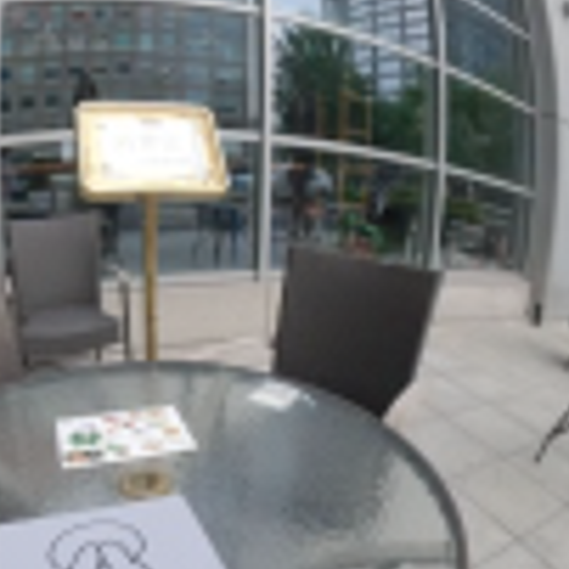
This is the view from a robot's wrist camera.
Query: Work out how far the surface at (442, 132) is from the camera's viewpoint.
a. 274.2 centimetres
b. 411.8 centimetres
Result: b
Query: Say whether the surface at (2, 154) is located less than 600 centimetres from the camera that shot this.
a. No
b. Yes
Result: b
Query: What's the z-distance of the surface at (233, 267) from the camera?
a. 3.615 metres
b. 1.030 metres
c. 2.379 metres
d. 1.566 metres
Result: a
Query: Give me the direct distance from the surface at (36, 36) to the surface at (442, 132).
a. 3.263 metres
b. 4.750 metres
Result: a
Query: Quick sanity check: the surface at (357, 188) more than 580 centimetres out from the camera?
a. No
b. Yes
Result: a
